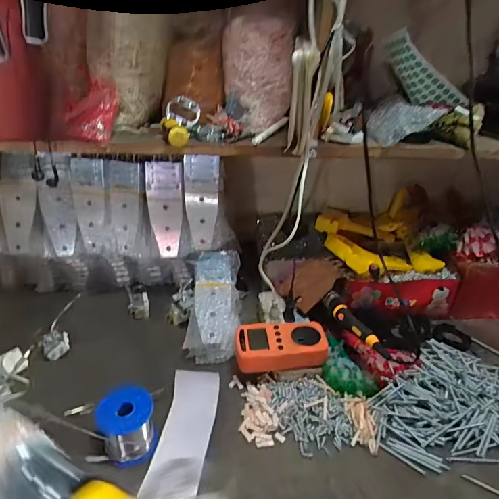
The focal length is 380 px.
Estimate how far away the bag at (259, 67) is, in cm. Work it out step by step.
Edge pixels: (262, 15), (253, 133)
Physical size ≈ 18.1 cm
Size in the image = √((262 − 253)² + (133 − 15)²) = 118 px
Depth = focal length × physical size / size in the image = 380 × 18.1 / 118 = 58.3 cm
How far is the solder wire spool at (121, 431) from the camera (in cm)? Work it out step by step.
Edge pixels: (125, 386), (125, 466)
Physical size ≈ 9.7 cm
Size in the image = 466 − 386 = 80 px
Depth = focal length × physical size / size in the image = 380 × 9.7 / 80 = 46.1 cm
